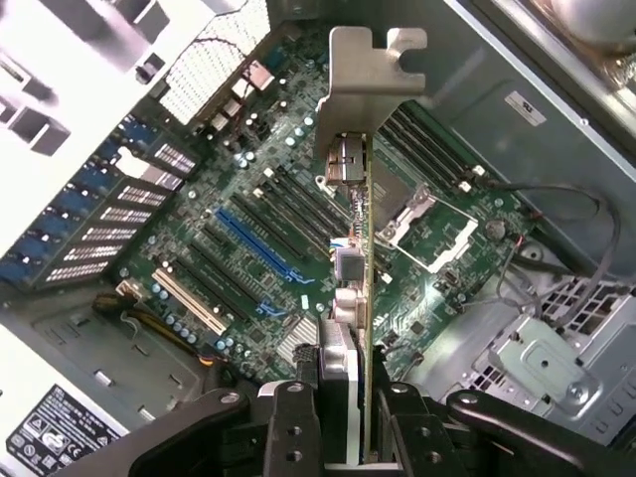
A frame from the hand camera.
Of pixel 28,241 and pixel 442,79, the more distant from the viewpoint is pixel 442,79.
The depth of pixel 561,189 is 31.2 centimeters.
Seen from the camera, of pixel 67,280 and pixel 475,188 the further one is pixel 475,188.
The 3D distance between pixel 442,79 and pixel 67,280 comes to 35.1 centimeters.
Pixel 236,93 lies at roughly 35.2 centimeters from the camera.
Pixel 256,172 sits 37.8 centimeters from the camera.
